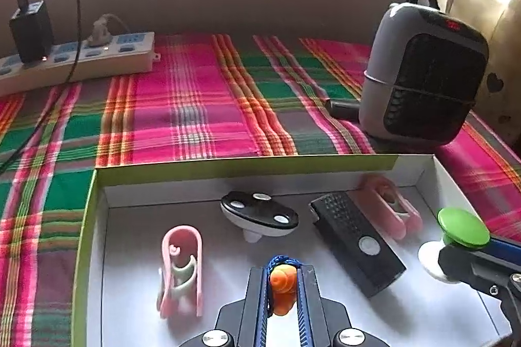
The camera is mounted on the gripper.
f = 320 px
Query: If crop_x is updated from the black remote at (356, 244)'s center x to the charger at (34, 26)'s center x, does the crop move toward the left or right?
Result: left
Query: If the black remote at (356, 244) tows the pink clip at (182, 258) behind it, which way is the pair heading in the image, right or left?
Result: right
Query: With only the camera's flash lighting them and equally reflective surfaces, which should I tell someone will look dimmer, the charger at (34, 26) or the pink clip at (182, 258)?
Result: the charger
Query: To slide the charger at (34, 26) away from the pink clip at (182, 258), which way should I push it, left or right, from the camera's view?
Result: left
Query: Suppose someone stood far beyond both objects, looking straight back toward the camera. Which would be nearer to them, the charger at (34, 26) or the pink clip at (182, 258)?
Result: the charger
